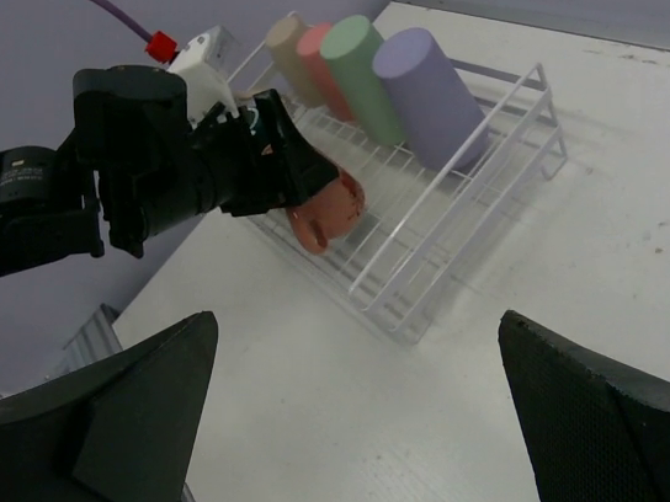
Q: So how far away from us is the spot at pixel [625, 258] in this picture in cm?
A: 41.5
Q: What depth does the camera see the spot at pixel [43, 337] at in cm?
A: 77.7
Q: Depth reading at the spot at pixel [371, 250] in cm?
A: 57.2
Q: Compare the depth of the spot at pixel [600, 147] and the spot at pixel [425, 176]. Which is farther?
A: spot at pixel [425, 176]
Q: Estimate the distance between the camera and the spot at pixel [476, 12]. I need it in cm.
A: 68.7
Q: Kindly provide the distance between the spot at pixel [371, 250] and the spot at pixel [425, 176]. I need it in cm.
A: 11.1
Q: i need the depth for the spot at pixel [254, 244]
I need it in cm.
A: 68.6
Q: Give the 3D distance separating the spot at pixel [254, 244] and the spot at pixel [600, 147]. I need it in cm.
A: 44.6
